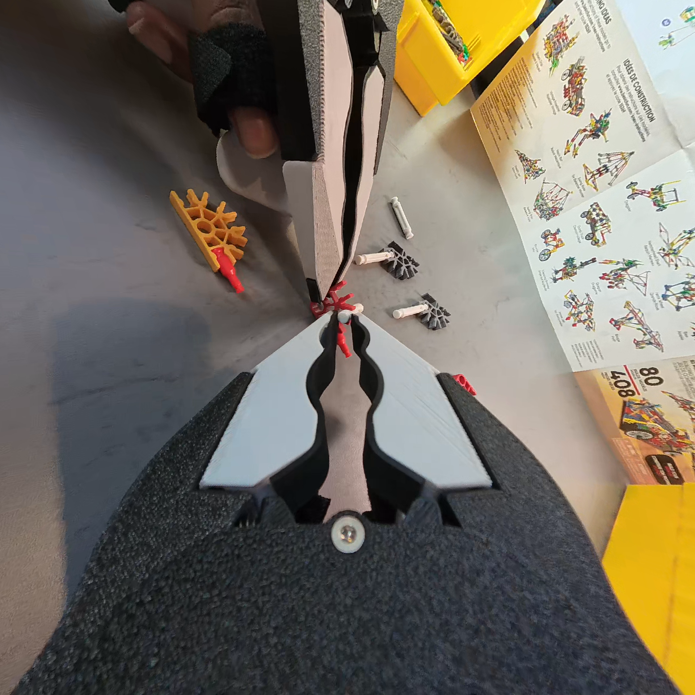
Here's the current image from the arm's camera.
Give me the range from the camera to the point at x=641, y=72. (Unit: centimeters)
26.6 centimeters
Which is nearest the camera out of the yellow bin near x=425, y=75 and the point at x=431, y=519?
the point at x=431, y=519
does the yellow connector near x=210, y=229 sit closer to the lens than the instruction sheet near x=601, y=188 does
yes
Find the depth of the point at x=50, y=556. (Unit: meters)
0.086 meters
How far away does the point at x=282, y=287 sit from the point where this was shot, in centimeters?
15.5 centimeters
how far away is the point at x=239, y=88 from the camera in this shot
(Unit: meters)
0.094 meters
